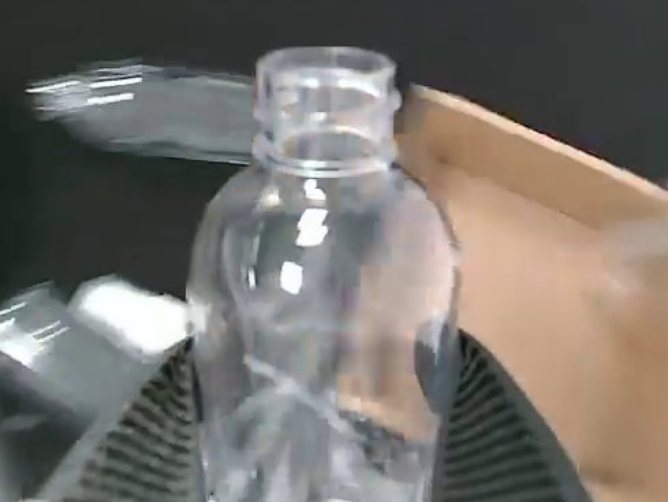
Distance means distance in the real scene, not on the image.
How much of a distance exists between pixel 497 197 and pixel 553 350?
0.09 m

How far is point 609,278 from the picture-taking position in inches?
13.55

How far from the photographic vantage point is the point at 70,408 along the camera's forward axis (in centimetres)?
27.7

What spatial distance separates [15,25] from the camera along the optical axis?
315mm

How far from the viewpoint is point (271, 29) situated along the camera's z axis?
33.9 cm

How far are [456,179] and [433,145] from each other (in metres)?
0.02

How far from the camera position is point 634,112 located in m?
0.37

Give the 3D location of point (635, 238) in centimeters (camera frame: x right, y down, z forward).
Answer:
(17.1, -0.7, 34.7)

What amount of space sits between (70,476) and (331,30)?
30.4cm

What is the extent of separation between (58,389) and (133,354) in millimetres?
33

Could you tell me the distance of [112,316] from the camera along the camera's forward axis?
290 mm

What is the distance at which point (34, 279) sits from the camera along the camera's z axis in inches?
11.49

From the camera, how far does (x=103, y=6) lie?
325mm

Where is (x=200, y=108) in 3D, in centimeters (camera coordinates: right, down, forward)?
(-6.9, -7.3, 31.9)

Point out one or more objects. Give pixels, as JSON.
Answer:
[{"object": "open-neck bottle", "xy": [321, 257]}]
